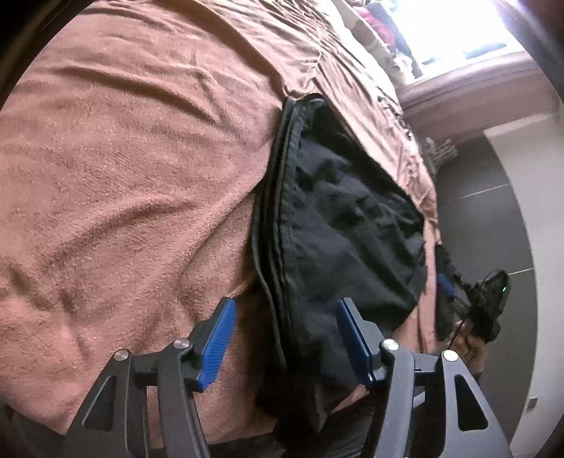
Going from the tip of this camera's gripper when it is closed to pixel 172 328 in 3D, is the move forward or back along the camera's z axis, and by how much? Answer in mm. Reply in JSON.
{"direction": "back", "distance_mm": 30}

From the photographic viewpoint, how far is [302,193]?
181 millimetres

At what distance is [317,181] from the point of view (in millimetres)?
199

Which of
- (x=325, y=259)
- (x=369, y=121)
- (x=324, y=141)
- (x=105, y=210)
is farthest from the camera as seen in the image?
(x=369, y=121)

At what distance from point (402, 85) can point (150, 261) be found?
185.1 centimetres

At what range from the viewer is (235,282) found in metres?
0.13

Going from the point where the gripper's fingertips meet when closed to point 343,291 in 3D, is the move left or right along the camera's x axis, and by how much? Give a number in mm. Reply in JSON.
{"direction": "right", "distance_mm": 52}

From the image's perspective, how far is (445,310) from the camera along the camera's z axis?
0.53m

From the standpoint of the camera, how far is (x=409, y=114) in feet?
4.12

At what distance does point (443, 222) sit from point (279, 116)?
1.77m

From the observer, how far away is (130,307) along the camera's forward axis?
0.09 m

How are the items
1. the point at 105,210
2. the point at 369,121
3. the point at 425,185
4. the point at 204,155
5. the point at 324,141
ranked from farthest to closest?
the point at 425,185, the point at 369,121, the point at 324,141, the point at 204,155, the point at 105,210

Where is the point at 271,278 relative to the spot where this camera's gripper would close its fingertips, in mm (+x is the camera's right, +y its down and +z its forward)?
(-7, -14, 1)

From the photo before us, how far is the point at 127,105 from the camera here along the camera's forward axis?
0.10m

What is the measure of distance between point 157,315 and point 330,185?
190 millimetres

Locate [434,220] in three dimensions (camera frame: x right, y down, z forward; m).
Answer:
(0.568, -0.089, 0.671)

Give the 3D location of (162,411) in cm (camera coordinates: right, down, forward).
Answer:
(-3.4, 4.7, 4.0)

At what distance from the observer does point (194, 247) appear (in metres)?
0.11

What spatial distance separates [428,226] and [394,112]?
461mm

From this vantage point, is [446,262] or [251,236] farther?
[446,262]

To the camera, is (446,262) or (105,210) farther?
(446,262)

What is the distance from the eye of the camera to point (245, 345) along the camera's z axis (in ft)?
0.42

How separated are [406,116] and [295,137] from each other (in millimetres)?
1716

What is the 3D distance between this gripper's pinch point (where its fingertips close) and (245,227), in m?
0.06

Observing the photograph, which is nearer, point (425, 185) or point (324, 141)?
point (324, 141)

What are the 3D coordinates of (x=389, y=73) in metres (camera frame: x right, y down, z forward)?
(0.775, -1.244, 1.069)
